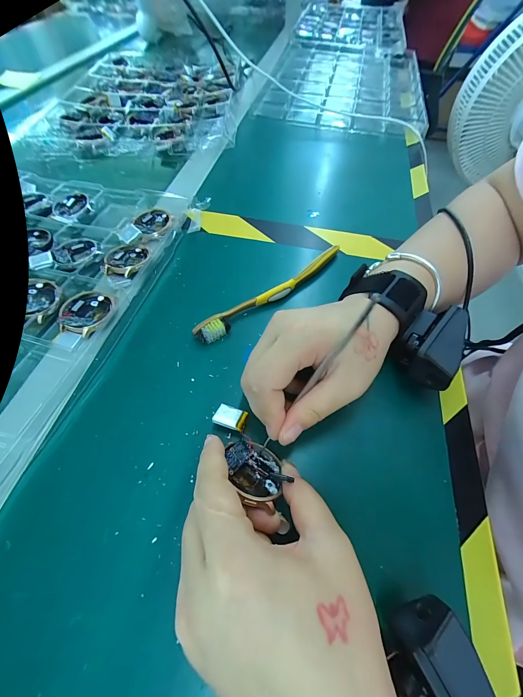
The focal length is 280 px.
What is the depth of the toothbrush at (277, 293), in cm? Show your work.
Opposite edges: (192, 334), (338, 250)
Physical size across the view ≈ 16.2 cm
Size in pixels = √((338 - 192)² + (334 - 250)²) = 168 px
Distance from the camera = focal length × physical size / size in pixels = 280 × 16.2 / 168 = 27.0 cm
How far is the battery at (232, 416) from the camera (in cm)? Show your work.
Opposite edges: (213, 415), (245, 426)
Physical size across the view ≈ 2.5 cm
Size in pixels = √((245 - 213)² + (426 - 415)²) = 34 px
Distance from the camera = focal length × physical size / size in pixels = 280 × 2.5 / 34 = 20.6 cm
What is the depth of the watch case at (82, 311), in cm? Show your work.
Opposite edges: (58, 314), (111, 313)
Physical size across the view ≈ 4.7 cm
Size in pixels = √((111 - 58)² + (314 - 313)²) = 53 px
Distance from the camera = focal length × physical size / size in pixels = 280 × 4.7 / 53 = 24.8 cm
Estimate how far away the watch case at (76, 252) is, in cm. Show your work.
Opposite edges: (54, 261), (97, 242)
Physical size across the view ≈ 5.0 cm
Size in pixels = √((97 - 54)² + (261 - 242)²) = 47 px
Distance from the camera = focal length × physical size / size in pixels = 280 × 5.0 / 47 = 29.8 cm
